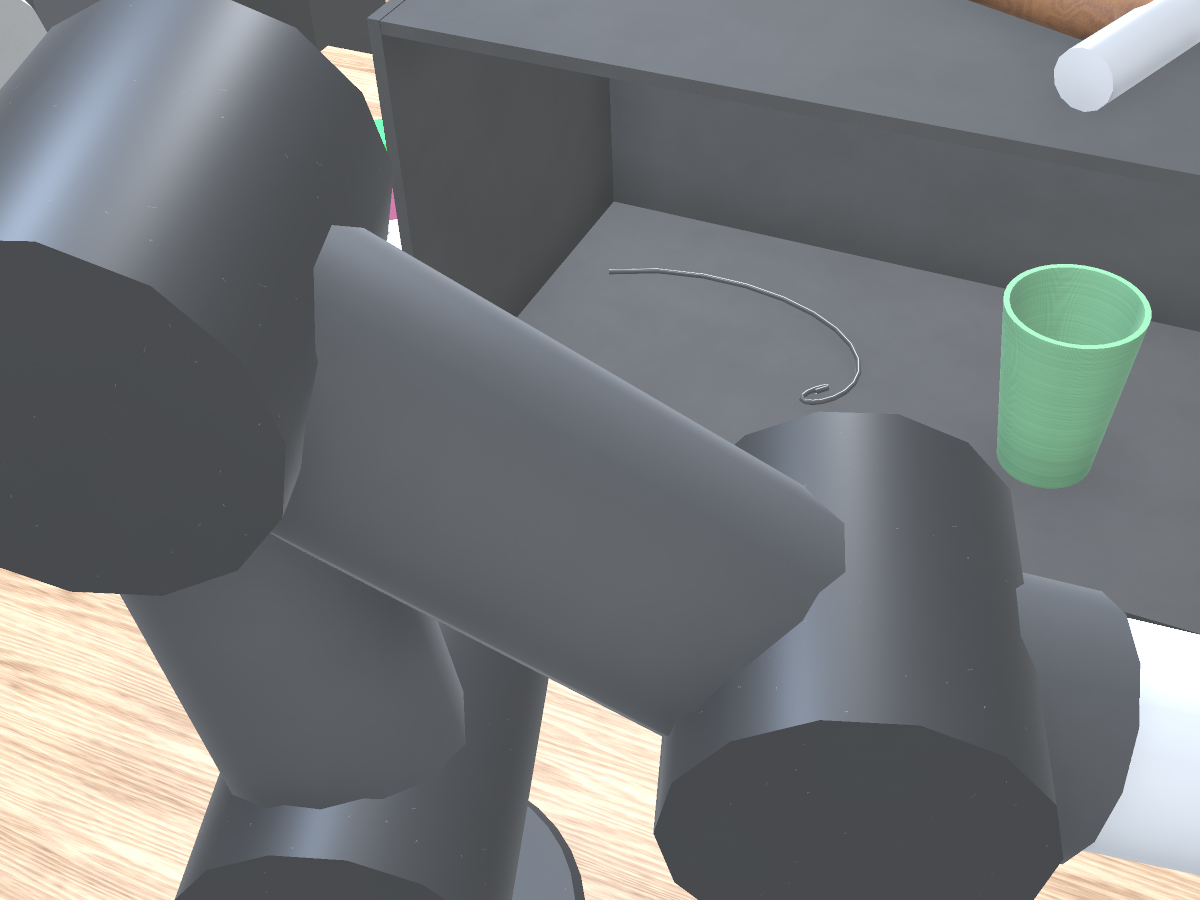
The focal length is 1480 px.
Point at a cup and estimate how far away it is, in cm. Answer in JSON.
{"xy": [1063, 378], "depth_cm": 72.2}
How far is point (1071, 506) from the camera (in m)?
0.770
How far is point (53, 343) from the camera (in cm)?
32.0
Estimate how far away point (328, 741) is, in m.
0.443
